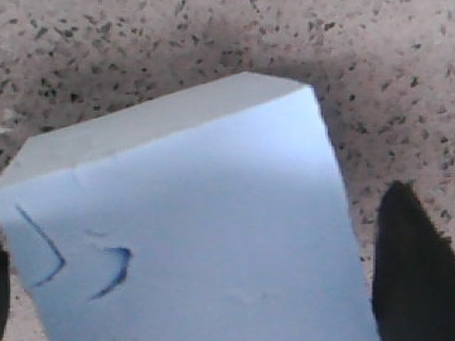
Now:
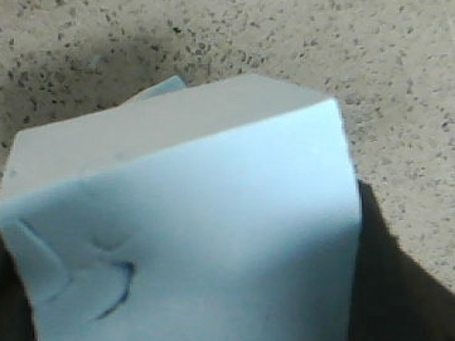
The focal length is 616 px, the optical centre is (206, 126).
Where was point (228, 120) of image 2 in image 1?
moved
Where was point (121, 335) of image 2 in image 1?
moved
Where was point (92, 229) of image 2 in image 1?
moved
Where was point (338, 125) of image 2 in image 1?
moved
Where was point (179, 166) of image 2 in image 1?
moved
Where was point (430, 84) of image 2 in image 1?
out of view
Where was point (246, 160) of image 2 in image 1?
moved
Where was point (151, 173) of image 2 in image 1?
moved
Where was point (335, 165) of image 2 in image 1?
moved
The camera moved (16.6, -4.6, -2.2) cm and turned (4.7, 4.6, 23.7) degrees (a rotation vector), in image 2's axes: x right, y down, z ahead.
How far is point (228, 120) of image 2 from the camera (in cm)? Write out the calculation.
Same point in image 1: it moved, so can't triangulate
Depth ≈ 10.6 cm
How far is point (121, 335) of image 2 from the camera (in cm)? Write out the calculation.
Same point in image 1: it moved, so can't triangulate
Depth ≈ 10.5 cm
